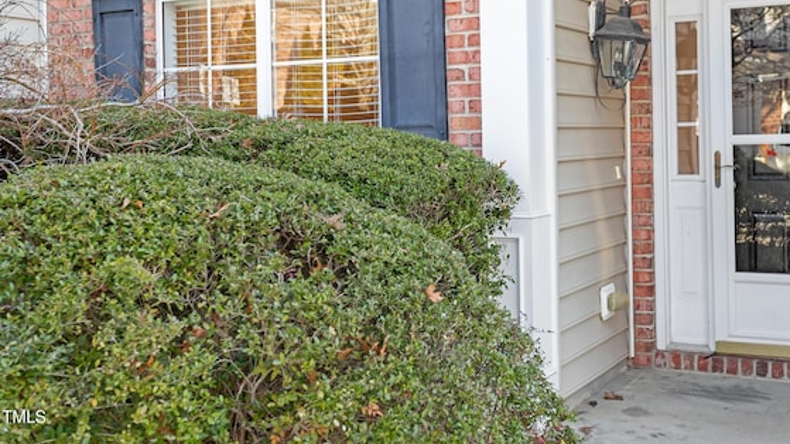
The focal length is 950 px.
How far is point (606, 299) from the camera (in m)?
4.984
